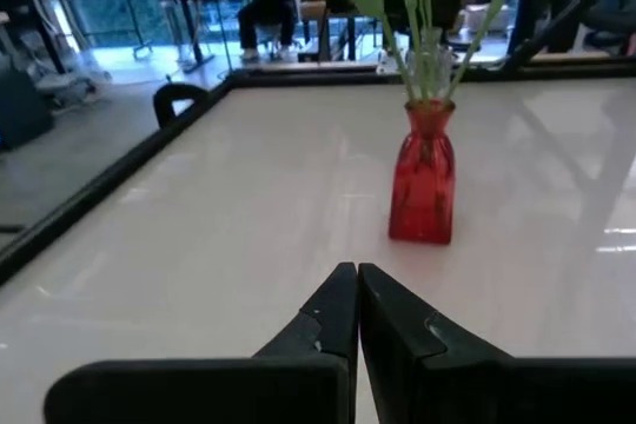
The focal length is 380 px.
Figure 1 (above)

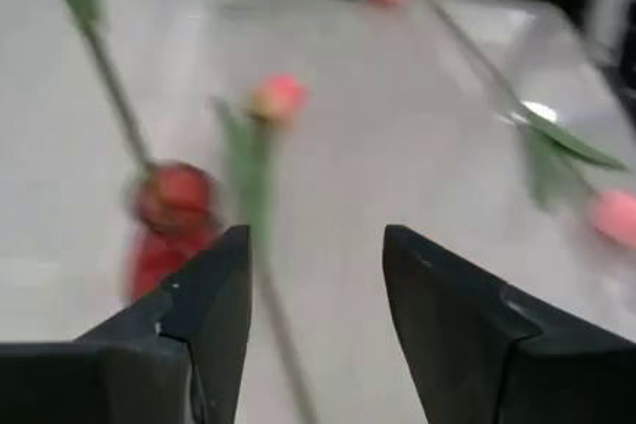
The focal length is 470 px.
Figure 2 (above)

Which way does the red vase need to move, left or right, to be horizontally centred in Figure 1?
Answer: left
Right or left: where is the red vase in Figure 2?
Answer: left
